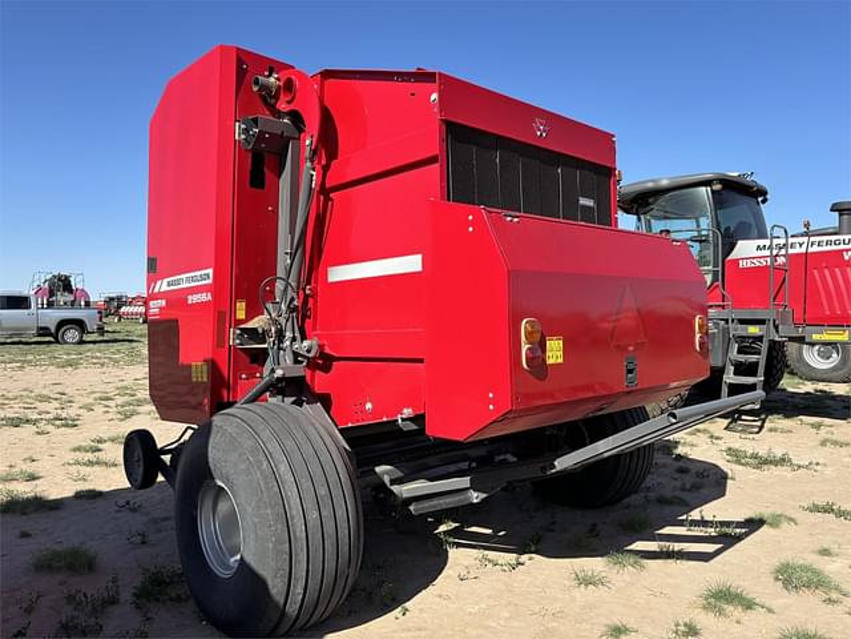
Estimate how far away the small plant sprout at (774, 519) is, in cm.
495.7
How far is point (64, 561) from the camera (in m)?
4.09
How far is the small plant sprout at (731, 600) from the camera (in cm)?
356.4
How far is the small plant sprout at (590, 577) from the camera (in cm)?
387.1
